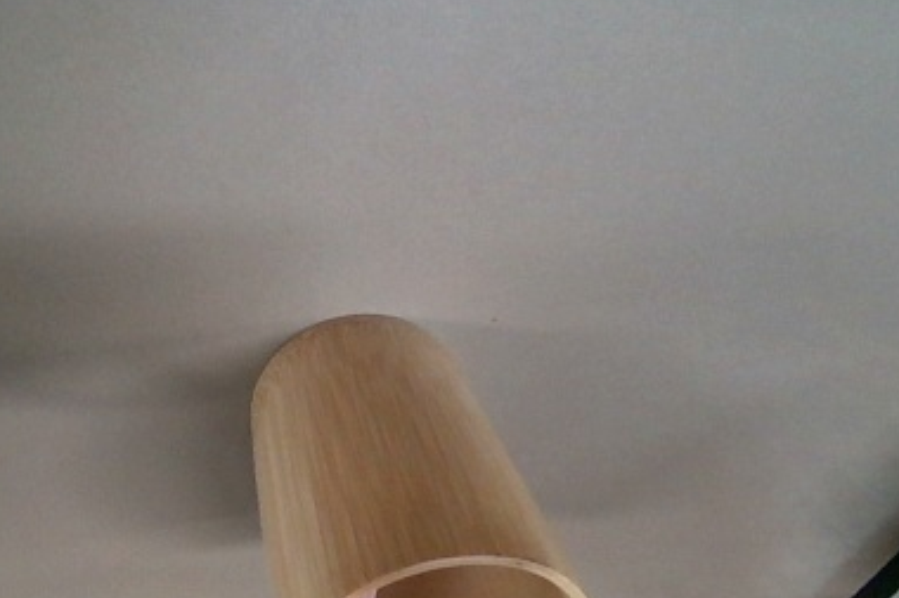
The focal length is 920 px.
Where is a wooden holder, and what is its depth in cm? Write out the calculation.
Location: (391, 492)
Opposite edges: (271, 557), (543, 519)
Size in pixels = sqrt((543 - 271)^2 + (557 - 519)^2) = 275 px
Actual size: about 7.3 cm
Depth = focal length * actual size / size in pixels = 920 * 7.3 / 275 = 24.4 cm
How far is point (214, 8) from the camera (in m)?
0.256
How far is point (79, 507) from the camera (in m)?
0.339
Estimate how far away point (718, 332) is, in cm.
34.8
